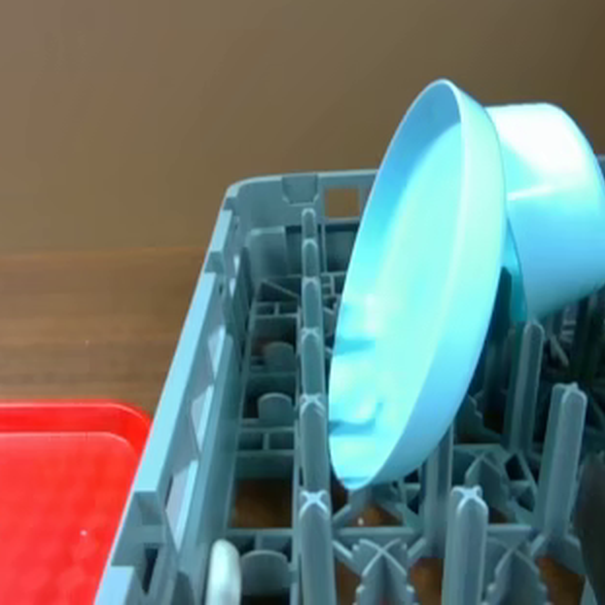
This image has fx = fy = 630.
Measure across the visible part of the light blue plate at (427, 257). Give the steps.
Actual span ~ 15.1 cm
Opposite edges: (372, 480), (468, 97)
Apparent span = sqrt((468 - 372)**2 + (480 - 97)**2) = 395 px
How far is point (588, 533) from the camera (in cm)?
9.2
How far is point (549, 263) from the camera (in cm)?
29.0
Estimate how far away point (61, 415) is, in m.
0.40
